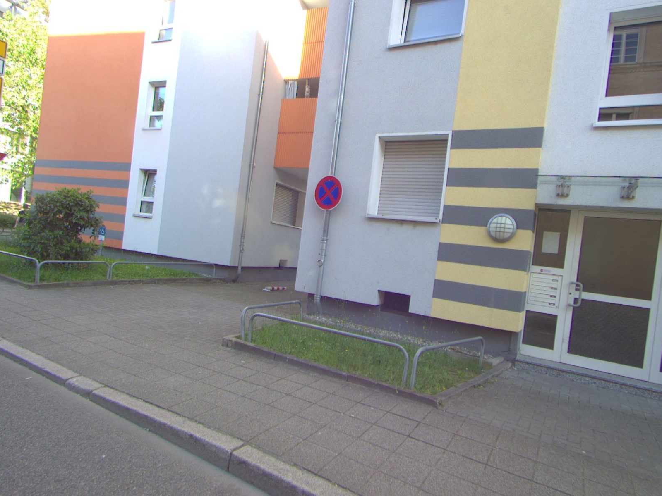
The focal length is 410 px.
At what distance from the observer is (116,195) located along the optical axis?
14.0 meters

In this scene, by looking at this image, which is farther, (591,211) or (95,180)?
(95,180)

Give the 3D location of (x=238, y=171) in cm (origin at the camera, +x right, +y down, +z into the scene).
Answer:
(-269, -212, 1186)

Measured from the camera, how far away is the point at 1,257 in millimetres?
9903

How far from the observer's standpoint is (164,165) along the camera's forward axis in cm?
1312

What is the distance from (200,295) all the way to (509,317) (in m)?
6.51

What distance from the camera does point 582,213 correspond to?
227 inches

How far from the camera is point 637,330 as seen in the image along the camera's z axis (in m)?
5.40

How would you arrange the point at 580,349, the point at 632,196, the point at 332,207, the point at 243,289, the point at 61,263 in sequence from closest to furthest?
the point at 632,196
the point at 580,349
the point at 332,207
the point at 61,263
the point at 243,289

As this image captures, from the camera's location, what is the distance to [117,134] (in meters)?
14.1

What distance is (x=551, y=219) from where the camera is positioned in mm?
5957

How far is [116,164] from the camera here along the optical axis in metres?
14.1

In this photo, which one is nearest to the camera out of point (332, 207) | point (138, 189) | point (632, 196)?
point (632, 196)

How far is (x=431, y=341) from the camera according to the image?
6246 millimetres

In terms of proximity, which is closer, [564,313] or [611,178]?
[611,178]

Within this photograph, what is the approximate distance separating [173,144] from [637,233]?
12191 mm

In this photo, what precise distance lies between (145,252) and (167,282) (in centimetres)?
361

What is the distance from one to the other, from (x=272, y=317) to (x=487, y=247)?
3.96 meters

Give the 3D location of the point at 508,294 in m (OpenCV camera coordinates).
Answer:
(2.51, 0.64, 5.76)

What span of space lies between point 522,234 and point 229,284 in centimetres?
860

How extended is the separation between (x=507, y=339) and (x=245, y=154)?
8781 mm

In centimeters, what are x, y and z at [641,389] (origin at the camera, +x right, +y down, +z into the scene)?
(386, 170, 502)

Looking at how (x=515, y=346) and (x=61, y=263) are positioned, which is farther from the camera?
(x=61, y=263)
